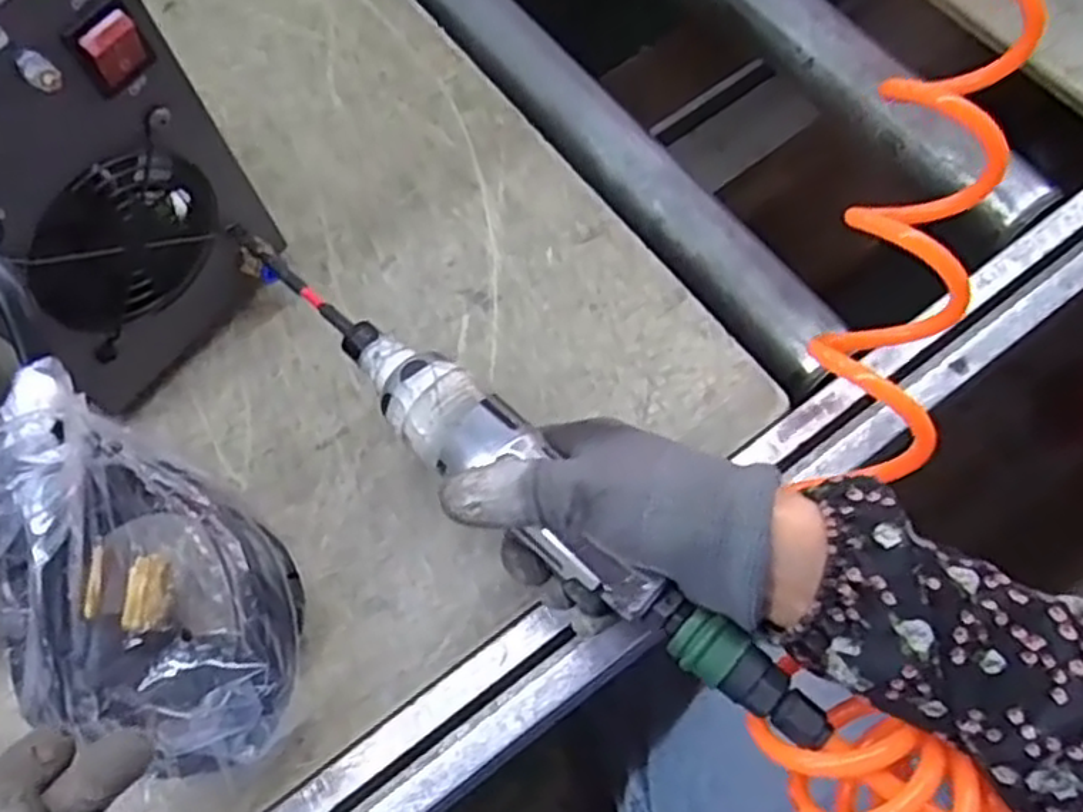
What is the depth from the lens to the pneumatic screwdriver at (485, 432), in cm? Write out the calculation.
Opposite edges: (241, 227), (800, 744)
Real span parallel to the image plane ≈ 31.8 cm
Span in the image = √((800 - 241)² + (744 - 227)²) = 761 px
Focal length ≈ 890 px
Distance from the camera = focal length · real span / span in the image = 890 · 31.8 / 761 = 37.2 cm
